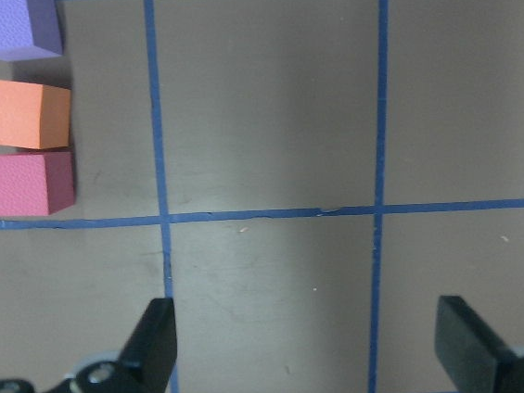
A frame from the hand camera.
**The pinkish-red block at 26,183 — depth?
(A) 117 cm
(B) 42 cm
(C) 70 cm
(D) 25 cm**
(B) 42 cm

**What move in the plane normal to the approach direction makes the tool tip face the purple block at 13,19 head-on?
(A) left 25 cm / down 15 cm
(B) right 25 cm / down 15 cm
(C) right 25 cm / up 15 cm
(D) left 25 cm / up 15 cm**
(D) left 25 cm / up 15 cm

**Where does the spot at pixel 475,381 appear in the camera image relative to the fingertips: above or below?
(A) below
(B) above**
(A) below

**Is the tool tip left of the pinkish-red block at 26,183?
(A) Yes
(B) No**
(B) No

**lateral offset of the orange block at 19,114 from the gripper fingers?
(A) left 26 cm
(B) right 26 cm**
(A) left 26 cm

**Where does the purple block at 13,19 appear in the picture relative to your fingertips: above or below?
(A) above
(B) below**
(A) above

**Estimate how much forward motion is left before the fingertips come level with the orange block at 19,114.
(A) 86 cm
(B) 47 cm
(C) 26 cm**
(C) 26 cm

